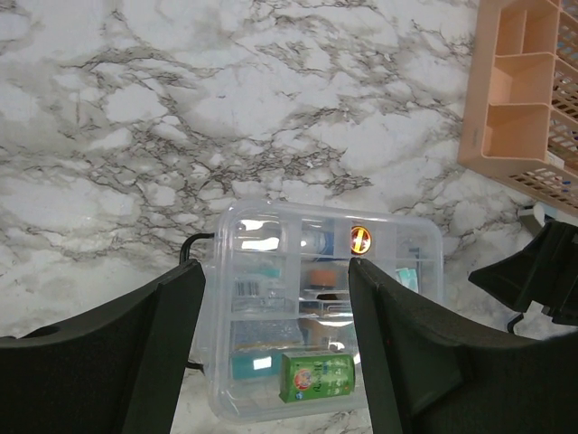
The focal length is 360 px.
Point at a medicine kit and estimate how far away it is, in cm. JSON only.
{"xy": [272, 272], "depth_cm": 27.3}
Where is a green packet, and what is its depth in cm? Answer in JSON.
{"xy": [316, 374], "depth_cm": 27.2}
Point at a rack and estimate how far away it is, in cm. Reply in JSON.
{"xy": [528, 90], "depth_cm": 51.3}
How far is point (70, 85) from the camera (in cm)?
33.9
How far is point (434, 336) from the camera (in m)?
0.068
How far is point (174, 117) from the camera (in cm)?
37.4
